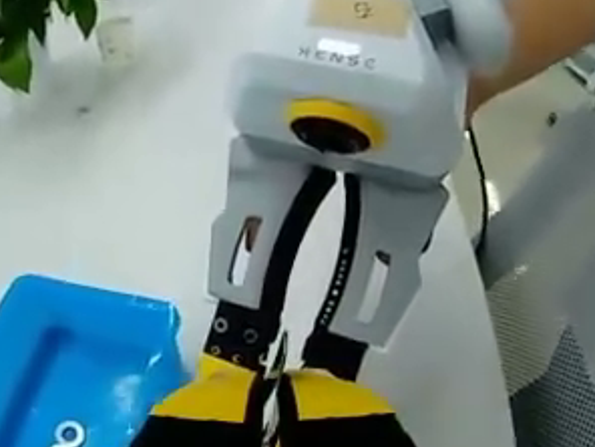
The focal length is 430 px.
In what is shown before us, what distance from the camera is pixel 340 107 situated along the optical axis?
101 mm

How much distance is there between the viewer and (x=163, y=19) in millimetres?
932

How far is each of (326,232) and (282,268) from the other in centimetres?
21.6

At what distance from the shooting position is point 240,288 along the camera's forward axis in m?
0.158

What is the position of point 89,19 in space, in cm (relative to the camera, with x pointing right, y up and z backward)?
(-29.7, 28.8, -50.3)

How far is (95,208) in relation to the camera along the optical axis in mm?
381

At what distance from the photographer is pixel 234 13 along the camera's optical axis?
97.1 cm

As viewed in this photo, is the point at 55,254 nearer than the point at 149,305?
No

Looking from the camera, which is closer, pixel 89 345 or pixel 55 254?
pixel 89 345

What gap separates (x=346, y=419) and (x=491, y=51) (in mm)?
102

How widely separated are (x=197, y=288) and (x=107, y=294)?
0.087 metres

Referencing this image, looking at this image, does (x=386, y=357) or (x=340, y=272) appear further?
(x=386, y=357)

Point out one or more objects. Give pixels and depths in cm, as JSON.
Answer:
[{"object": "container", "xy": [21, 383], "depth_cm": 22.6}]

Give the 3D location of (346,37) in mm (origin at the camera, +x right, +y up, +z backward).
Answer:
(13, 45, -96)

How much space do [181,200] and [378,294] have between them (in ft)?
0.930

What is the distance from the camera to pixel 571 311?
0.886 feet

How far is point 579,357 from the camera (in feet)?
0.814

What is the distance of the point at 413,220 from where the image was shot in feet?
0.493
